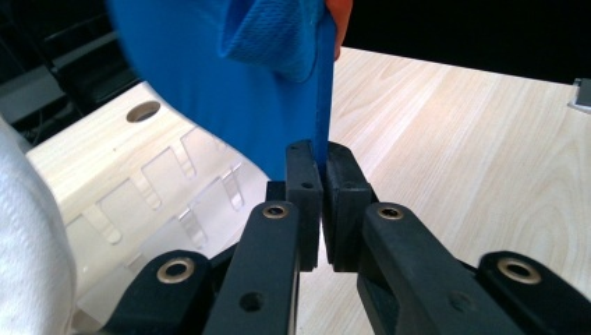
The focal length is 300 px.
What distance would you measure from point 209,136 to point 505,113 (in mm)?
289

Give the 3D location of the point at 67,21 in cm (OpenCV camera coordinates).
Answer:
(-69.1, -44.3, 90.9)

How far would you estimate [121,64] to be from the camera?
3.588 ft

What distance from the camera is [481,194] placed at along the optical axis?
0.240 metres

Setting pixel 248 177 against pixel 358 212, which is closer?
pixel 358 212

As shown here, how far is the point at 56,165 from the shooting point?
14.50 inches

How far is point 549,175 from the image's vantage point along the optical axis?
0.795ft

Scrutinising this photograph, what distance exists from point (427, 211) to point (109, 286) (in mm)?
223

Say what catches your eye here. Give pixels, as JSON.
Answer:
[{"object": "clear plastic rack", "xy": [159, 203]}]

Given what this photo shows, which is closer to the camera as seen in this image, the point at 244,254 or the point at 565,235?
the point at 244,254

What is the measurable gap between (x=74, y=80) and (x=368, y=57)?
3.308 feet

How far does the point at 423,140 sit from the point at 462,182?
0.191 feet

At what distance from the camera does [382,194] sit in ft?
0.841

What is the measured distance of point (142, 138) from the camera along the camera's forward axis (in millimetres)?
376

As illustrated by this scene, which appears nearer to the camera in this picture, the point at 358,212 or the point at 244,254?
the point at 244,254

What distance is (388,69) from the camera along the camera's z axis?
0.388 metres

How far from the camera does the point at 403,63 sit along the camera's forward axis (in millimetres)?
390

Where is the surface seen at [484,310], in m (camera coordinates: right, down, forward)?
(0.029, 0.022, 0.045)
